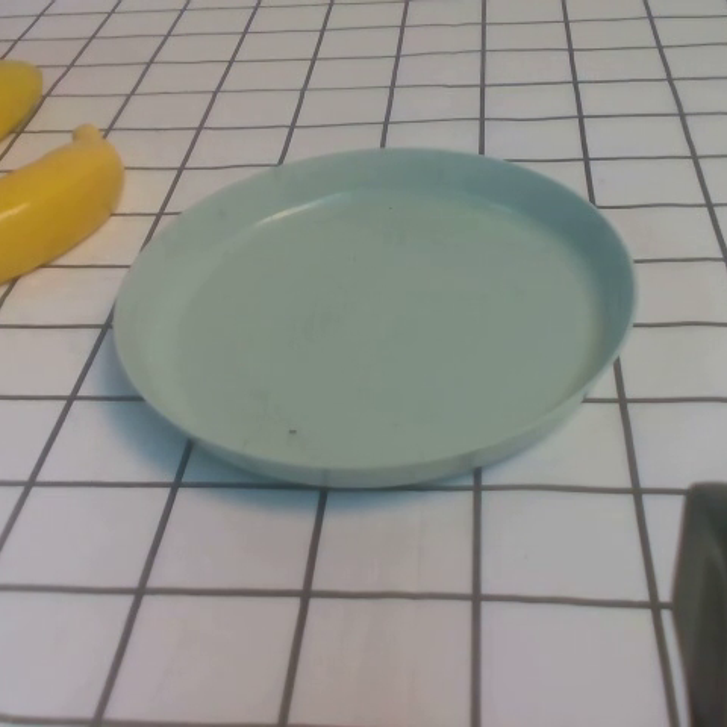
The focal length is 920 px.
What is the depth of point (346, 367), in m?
0.348
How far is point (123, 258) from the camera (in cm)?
41.7
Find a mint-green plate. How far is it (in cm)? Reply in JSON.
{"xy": [374, 317], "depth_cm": 36.8}
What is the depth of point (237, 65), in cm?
56.8
